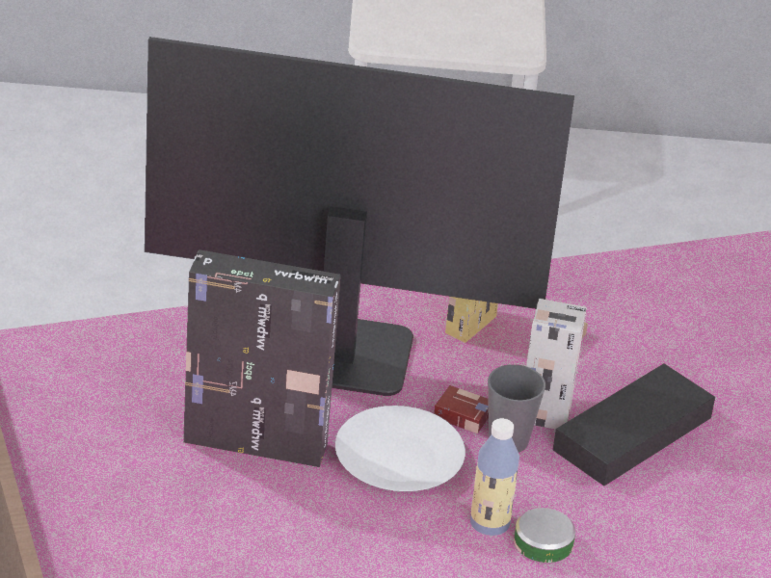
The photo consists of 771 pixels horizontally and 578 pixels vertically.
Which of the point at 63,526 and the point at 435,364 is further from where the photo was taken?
the point at 435,364

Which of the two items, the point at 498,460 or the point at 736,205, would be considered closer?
the point at 498,460

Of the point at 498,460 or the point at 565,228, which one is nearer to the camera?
the point at 498,460

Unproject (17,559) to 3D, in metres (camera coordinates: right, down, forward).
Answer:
(-0.478, 0.351, 3.210)

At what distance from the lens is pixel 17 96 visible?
6028 mm

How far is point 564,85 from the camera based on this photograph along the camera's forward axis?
6.027 metres

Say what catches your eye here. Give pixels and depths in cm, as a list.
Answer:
- can (545, 535): 347.1 cm

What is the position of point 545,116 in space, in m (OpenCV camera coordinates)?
(0.226, -0.245, 3.500)

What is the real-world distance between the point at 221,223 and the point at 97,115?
2.365 meters

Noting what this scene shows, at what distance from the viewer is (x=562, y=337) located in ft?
11.831

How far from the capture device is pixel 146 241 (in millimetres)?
3732

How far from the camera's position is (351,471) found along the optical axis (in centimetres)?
356.7

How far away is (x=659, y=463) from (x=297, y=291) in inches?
25.11

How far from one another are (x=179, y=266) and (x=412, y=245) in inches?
76.01

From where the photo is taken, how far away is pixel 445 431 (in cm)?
366.1

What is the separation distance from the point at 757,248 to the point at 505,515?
864mm

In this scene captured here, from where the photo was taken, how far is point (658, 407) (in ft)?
12.137

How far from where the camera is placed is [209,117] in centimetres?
358.1
